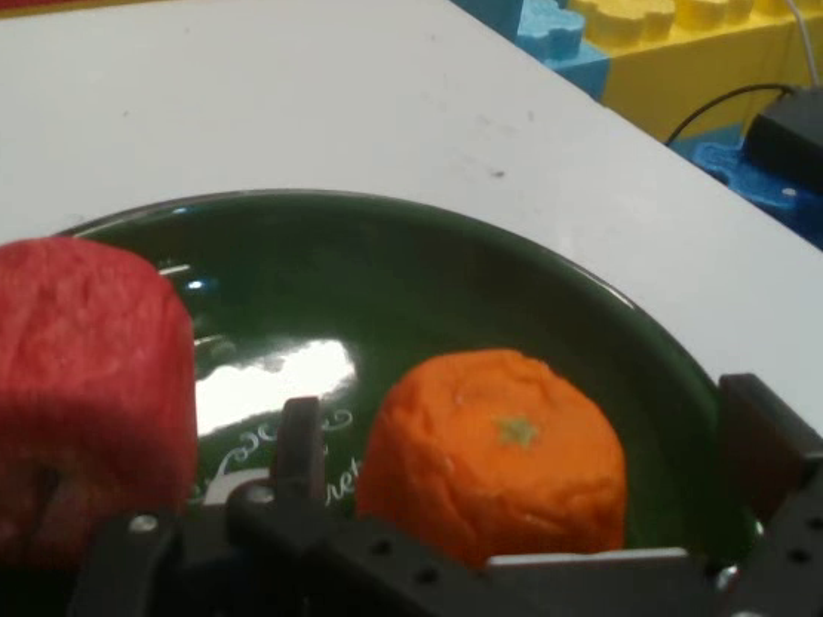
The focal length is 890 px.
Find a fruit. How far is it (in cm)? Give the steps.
Position in the image: (496, 451)
Edges: (365, 456), (625, 456)
Size in the image = 625 - 365 = 260 px
Actual size ~ 5.8 cm
Distance = focal length * actual size / size in the image = 890 * 5.8 / 260 = 19.9 cm
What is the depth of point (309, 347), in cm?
28.5
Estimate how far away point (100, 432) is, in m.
0.19
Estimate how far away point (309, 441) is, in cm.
15.7
